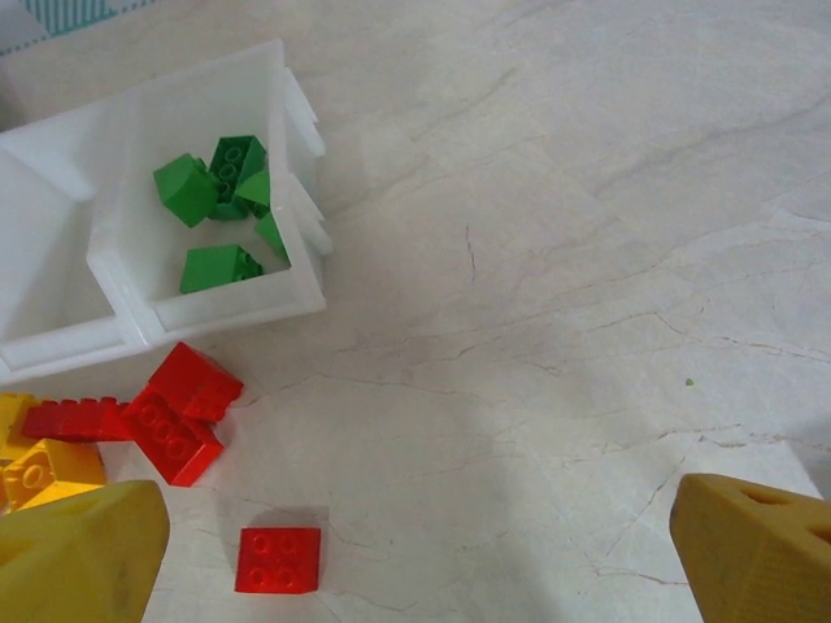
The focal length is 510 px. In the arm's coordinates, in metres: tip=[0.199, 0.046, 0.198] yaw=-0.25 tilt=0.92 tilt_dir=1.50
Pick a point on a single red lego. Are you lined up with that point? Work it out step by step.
Single red lego: pixel (278, 560)
Spot straight below the gripper: (502, 535)
Error right in the image ≈ -0.114 m
Error up in the image ≈ -0.011 m
Image right, in the arm's axes = (cos(yaw), sin(yaw)) = (cos(-0.25), sin(-0.25)) = (0.969, -0.247)
Image up, in the arm's axes = (-sin(yaw), cos(yaw)) = (0.247, 0.969)
Move = error right · image right + error up · image up = -0.114 · (0.969, -0.247) + (-0.011) · (0.247, 0.969) = (-0.113, 0.017) m
Target = tip + move = (0.199, 0.046) + (-0.113, 0.017) = (0.086, 0.063) m
Distance to move = √((-0.113)² + 0.017²) = 0.114 m
Lined up (within 0.02 m)? 0.114 ≥ 0.02, so no
